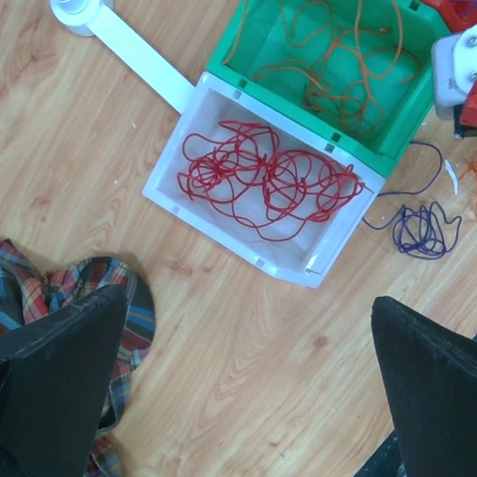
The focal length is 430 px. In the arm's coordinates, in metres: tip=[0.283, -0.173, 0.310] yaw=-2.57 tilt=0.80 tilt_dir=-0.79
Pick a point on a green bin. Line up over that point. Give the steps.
Green bin: at (386, 149)
Spot straight below the gripper: (312, 235)
Error right in the image: about 0.066 m
Error up in the image: about 0.080 m
Image right, in the arm's axes = (cos(yaw), sin(yaw)) = (cos(-2.57), sin(-2.57)) = (-0.841, -0.541)
Image up, in the arm's axes = (-sin(yaw), cos(yaw)) = (0.541, -0.841)
Move = error right * image right + error up * image up = 0.066 * (-0.841, -0.541) + 0.080 * (0.541, -0.841) = (-0.012, -0.103) m
New position = tip + move = (0.283, -0.173) + (-0.012, -0.103) = (0.271, -0.276) m
Length of the move = sqrt((-0.012)^2 + (-0.103)^2) = 0.104 m
Lined up before moving (within 0.02 m)? 0.104 >= 0.02, so no
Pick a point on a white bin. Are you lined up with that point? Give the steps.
White bin: at (217, 214)
Spot straight below the gripper: (312, 235)
Error right in the image: about -0.089 m
Error up in the image: about 0.021 m
Image right, in the arm's axes = (cos(yaw), sin(yaw)) = (cos(-2.57), sin(-2.57)) = (-0.841, -0.541)
Image up, in the arm's axes = (-sin(yaw), cos(yaw)) = (0.541, -0.841)
Move = error right * image right + error up * image up = -0.089 * (-0.841, -0.541) + 0.021 * (0.541, -0.841) = (0.086, 0.030) m
New position = tip + move = (0.283, -0.173) + (0.086, 0.030) = (0.369, -0.143) m
Length of the move = sqrt(0.086^2 + 0.030^2) = 0.091 m
Lined up (within 0.02 m)? 0.091 >= 0.02, so no
